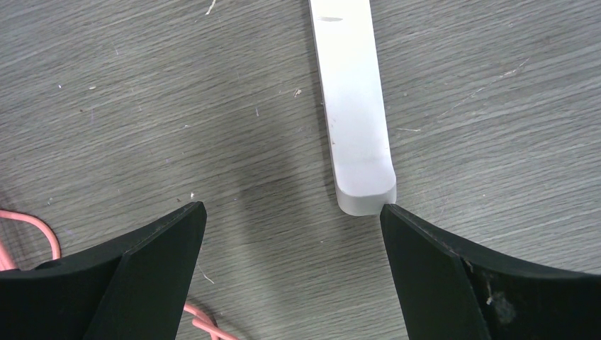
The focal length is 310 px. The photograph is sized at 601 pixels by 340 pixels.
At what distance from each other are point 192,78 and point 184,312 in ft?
0.464

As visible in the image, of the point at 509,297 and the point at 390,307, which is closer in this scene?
the point at 509,297

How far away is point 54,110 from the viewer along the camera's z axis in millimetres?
189

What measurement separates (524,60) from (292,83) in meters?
0.126

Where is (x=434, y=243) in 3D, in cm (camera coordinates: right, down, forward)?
(4.2, 2.1, 9.4)

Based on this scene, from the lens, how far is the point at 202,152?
0.181 m

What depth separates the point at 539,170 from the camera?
0.538 ft

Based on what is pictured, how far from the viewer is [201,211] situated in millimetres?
148

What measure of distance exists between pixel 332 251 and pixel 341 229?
14 millimetres

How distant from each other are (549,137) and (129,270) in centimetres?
20.4

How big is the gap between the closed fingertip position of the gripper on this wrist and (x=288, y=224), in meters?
0.031

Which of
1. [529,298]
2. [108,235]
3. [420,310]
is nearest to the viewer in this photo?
[529,298]

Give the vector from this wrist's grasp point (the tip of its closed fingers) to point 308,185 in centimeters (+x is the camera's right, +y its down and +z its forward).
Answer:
(1.0, -1.2, 2.7)

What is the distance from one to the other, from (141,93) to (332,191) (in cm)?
12.8

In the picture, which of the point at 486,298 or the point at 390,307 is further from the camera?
the point at 390,307

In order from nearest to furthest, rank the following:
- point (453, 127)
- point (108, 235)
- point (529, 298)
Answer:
1. point (529, 298)
2. point (453, 127)
3. point (108, 235)

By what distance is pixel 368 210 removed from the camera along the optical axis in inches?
5.84

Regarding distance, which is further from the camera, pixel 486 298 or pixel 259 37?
pixel 259 37

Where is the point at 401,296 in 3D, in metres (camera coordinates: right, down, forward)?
(0.042, 0.050, 0.124)

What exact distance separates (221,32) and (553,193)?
20.6 centimetres

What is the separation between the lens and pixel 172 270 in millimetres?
112

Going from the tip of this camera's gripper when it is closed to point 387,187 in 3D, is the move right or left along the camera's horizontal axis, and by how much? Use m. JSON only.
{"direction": "right", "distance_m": 0.046}

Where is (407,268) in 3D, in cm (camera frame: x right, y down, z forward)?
(4.2, 3.6, 11.5)

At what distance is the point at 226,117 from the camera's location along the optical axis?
179 millimetres

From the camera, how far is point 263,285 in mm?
181

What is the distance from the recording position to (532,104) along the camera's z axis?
0.163 m

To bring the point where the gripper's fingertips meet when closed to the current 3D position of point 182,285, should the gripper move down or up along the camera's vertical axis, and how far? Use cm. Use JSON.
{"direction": "down", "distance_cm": 2.7}
